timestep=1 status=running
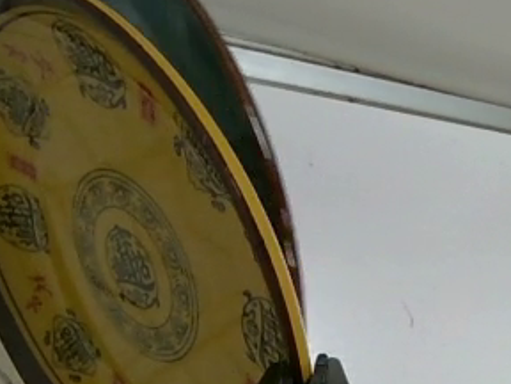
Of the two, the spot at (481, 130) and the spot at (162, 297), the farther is the spot at (481, 130).
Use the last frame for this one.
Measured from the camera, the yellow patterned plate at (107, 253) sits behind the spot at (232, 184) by 6 centimetres.
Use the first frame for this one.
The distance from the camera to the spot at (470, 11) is 48 centimetres.
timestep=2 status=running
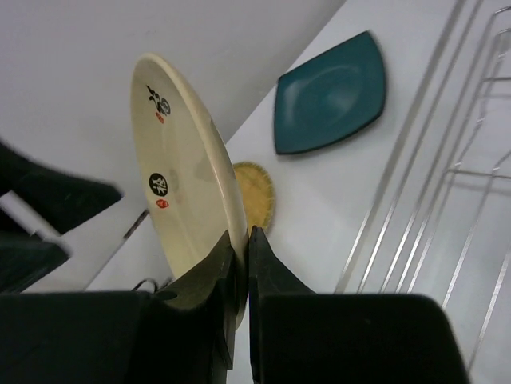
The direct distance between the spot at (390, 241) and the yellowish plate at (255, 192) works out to 22 centimetres.
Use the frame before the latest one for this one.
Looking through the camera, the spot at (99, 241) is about 19 centimetres away.
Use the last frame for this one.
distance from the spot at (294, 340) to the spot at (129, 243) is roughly 73 centimetres
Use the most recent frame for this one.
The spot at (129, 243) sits 69 centimetres from the camera.
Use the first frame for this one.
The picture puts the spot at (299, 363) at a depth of 13 centimetres.
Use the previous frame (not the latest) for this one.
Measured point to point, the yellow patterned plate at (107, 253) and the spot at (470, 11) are 37 centimetres apart.
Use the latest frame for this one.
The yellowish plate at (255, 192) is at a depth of 49 centimetres.
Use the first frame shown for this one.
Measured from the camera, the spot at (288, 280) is 13 centimetres away.
